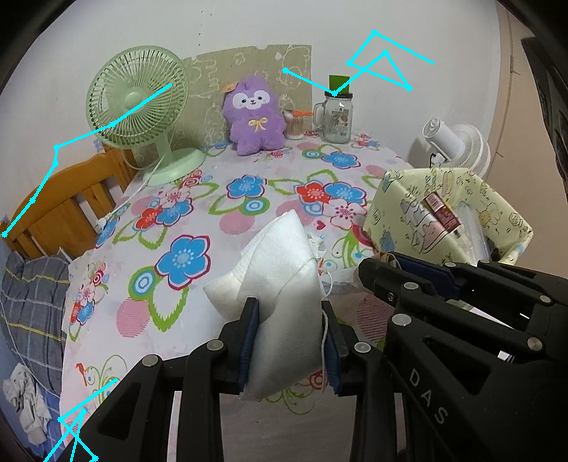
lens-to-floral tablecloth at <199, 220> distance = 323 mm
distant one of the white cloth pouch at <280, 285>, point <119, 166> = point <119, 166>
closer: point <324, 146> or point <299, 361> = point <299, 361>
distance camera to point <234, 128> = 452 mm
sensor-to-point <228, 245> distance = 283 mm
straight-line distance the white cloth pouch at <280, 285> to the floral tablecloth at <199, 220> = 262 mm
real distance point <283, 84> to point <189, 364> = 657 mm
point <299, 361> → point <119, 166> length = 684 mm
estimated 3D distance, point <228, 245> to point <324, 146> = 375 mm
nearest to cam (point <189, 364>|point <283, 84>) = point <189, 364>
